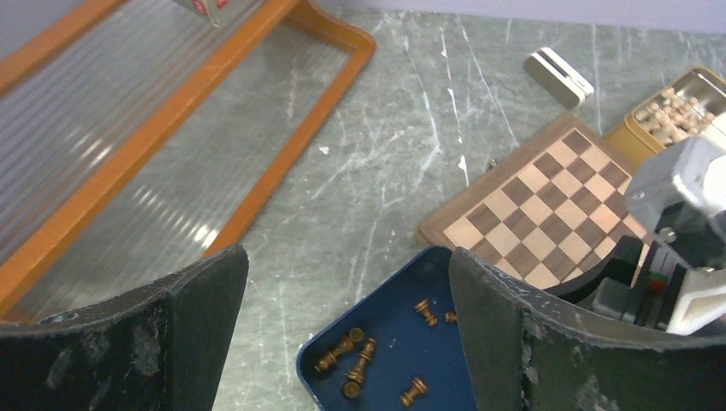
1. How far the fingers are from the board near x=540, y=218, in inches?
My estimate: 13.8 inches.
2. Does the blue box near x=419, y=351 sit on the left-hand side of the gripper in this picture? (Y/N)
N
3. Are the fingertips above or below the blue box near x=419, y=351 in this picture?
The fingertips appear above the blue box near x=419, y=351 in the picture.
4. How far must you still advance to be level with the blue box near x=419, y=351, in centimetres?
About 4.4 centimetres.
